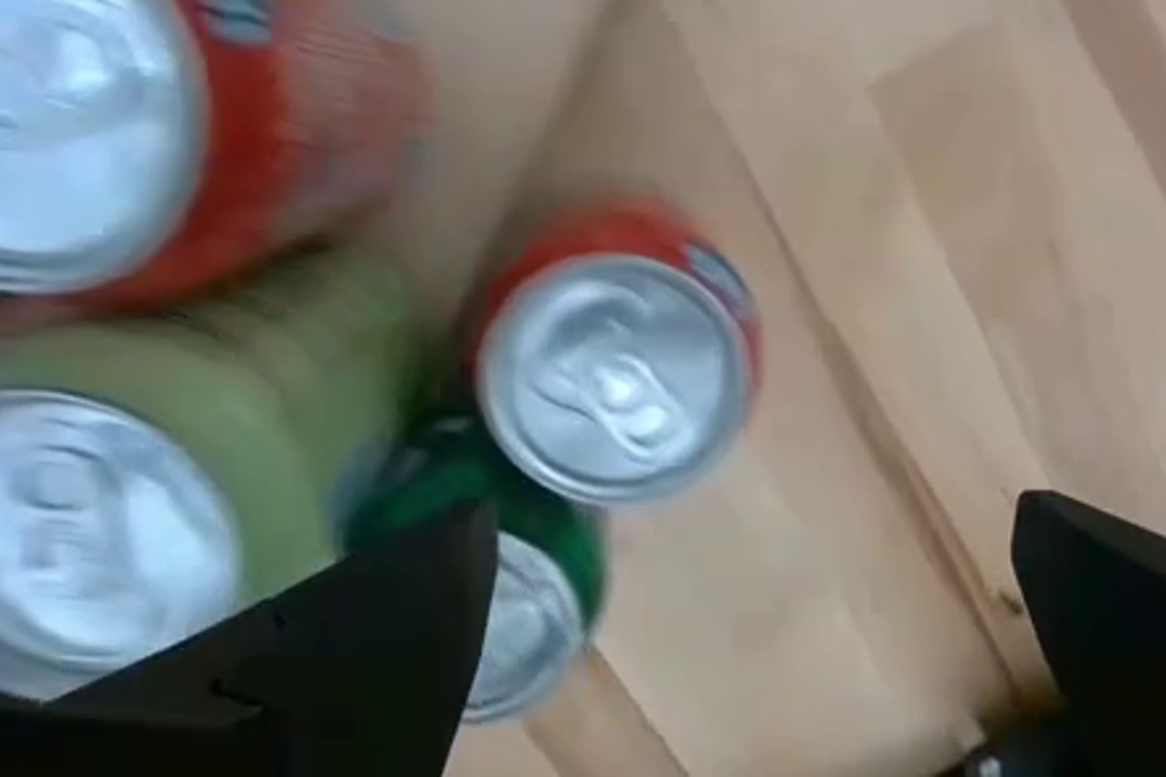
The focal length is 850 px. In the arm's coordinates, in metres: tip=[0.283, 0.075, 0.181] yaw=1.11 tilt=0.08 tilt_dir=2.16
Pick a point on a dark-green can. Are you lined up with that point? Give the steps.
Dark-green can: pixel (519, 615)
Where the gripper would land: (726, 367)
Offset right in the picture ≈ -0.045 m
Offset up in the picture ≈ -0.054 m
Picture right, in the arm's axes = (cos(yaw), sin(yaw)) = (cos(1.11), sin(1.11)) = (0.445, 0.896)
Picture up, in the arm's axes = (-sin(yaw), cos(yaw)) = (-0.896, 0.445)
Move = offset right * picture right + offset up * picture up = -0.045 * (0.445, 0.896) + (-0.054) * (-0.896, 0.445) = (0.028, -0.064) m
New position = tip + move = (0.283, 0.075) + (0.028, -0.064) = (0.311, 0.011) m
Distance to move = sqrt(0.028^2 + (-0.064)^2) = 0.070 m
Lined up (within 0.02 m)? 0.070 >= 0.02, so no
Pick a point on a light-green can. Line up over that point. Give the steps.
Light-green can: pixel (64, 530)
Where the gripper would land: (726, 367)
Offset right in the picture ≈ -0.102 m
Offset up in the picture ≈ -0.010 m
Picture right, in the arm's axes = (cos(yaw), sin(yaw)) = (cos(1.11), sin(1.11)) = (0.445, 0.896)
Picture up, in the arm's axes = (-sin(yaw), cos(yaw)) = (-0.896, 0.445)
Move = offset right * picture right + offset up * picture up = -0.102 * (0.445, 0.896) + (-0.010) * (-0.896, 0.445) = (-0.036, -0.096) m
New position = tip + move = (0.283, 0.075) + (-0.036, -0.096) = (0.247, -0.021) m
Distance to move = sqrt((-0.036)^2 + (-0.096)^2) = 0.103 m
Lined up before the move (within 0.02 m)? 0.103 >= 0.02, so no
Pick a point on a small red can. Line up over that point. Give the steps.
Small red can: pixel (614, 372)
Where the gripper would land: (726, 367)
Offset right in the picture ≈ -0.023 m
Offset up in the picture ≈ 0.000 m
Picture right, in the arm's axes = (cos(yaw), sin(yaw)) = (cos(1.11), sin(1.11)) = (0.445, 0.896)
Picture up, in the arm's axes = (-sin(yaw), cos(yaw)) = (-0.896, 0.445)
Move = offset right * picture right + offset up * picture up = -0.023 * (0.445, 0.896) + 0.000 * (-0.896, 0.445) = (-0.010, -0.021) m
New position = tip + move = (0.283, 0.075) + (-0.010, -0.021) = (0.273, 0.054) m
Distance to move = sqrt((-0.010)^2 + (-0.021)^2) = 0.023 m
Lined up before the move (within 0.02 m)? 0.023 >= 0.02, so no
